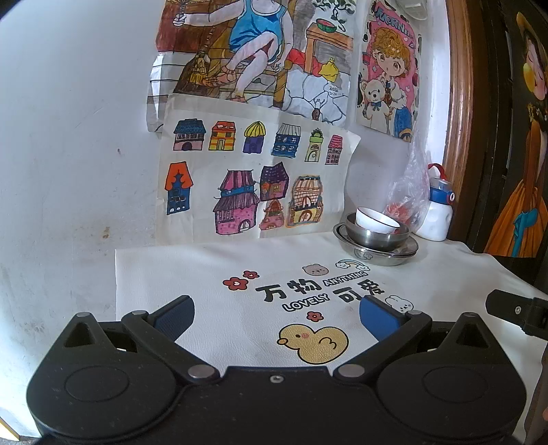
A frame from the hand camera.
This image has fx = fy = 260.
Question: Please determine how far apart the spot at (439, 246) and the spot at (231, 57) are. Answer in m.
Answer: 0.60 meters.

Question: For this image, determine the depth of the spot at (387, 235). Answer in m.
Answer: 0.41 meters.

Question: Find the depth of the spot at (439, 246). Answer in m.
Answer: 0.54 meters.

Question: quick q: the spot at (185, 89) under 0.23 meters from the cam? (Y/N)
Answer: N.

